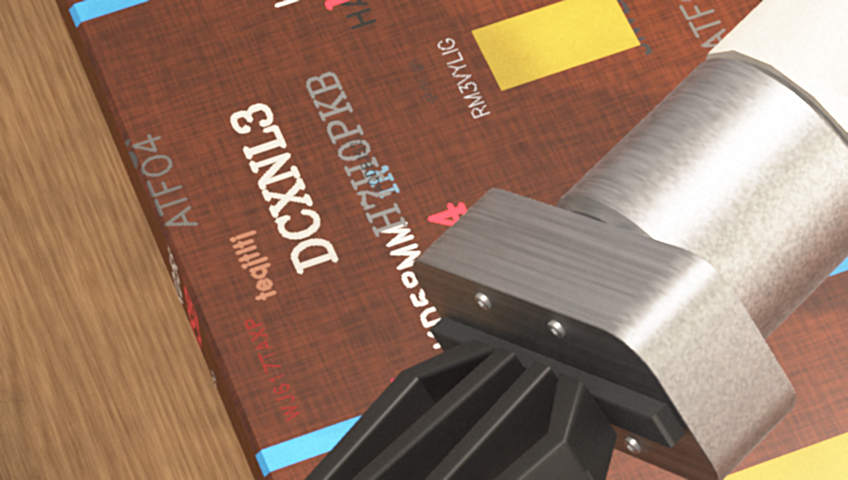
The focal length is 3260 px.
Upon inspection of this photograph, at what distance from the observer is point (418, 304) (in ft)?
3.408

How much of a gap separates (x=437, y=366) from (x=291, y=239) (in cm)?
19.8

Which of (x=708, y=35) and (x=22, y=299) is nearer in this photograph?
(x=708, y=35)

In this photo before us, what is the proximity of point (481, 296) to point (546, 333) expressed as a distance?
0.080 ft

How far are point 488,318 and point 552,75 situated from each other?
0.776 feet

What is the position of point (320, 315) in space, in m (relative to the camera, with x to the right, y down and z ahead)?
(-0.033, 0.024, 1.038)

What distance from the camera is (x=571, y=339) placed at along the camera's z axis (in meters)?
0.828

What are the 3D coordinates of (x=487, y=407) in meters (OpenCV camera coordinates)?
(0.017, 0.044, 0.850)

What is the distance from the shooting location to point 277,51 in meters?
1.098

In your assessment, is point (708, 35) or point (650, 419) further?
point (708, 35)

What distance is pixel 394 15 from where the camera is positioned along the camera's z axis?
3.625 feet

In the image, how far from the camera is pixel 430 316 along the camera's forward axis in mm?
1036

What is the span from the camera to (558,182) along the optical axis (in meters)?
1.064

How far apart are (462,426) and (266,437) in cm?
17.6

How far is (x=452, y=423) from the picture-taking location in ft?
2.776

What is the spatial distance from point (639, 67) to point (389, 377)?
0.146 meters

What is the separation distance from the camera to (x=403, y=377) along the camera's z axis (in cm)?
87.0

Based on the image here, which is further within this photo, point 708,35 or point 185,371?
point 185,371

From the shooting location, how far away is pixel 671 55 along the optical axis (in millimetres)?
1092

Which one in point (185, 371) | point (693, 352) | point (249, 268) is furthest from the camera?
point (185, 371)

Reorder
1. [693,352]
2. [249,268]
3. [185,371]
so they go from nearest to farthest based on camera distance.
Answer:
1. [693,352]
2. [249,268]
3. [185,371]

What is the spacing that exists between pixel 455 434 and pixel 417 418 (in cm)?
2.3

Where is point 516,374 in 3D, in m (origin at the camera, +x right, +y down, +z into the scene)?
(0.024, 0.035, 0.852)
